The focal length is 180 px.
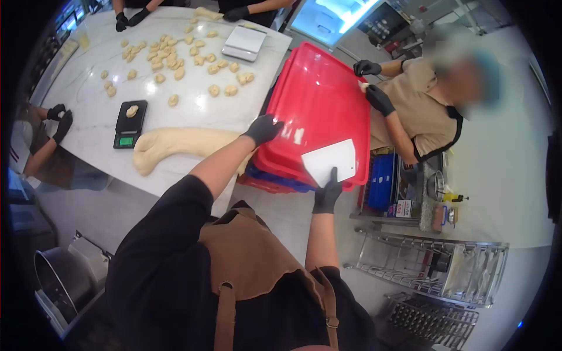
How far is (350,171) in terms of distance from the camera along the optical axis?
59.2 centimetres

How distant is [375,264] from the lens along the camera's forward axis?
207.7 cm

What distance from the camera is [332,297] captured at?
247mm

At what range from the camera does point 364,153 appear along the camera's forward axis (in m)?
0.68

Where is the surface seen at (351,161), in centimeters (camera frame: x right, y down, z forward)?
(22.8, -5.4, 59.6)

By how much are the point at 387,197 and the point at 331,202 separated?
4.919 feet

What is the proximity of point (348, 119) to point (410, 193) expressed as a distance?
1.64 metres

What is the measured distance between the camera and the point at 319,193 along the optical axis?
573mm

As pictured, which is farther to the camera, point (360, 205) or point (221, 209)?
point (360, 205)

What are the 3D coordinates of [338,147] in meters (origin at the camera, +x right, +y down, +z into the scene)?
(0.176, -0.099, 0.583)

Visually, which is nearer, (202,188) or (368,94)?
(202,188)

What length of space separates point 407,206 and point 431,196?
0.803 feet

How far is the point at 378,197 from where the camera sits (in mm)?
1786

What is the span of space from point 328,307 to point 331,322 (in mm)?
31

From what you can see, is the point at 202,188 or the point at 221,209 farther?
the point at 221,209

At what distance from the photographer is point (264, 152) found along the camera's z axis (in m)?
0.57

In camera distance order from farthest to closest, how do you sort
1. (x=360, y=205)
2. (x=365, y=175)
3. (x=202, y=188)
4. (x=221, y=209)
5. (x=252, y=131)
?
(x=360, y=205) > (x=365, y=175) > (x=221, y=209) > (x=252, y=131) > (x=202, y=188)

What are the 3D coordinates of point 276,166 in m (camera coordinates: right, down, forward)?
(-0.031, -0.036, 0.604)

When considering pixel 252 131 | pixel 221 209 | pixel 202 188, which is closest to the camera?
pixel 202 188

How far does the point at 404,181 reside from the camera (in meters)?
1.76

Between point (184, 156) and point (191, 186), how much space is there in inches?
10.26

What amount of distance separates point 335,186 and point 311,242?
190 millimetres

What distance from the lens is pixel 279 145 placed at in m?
0.56
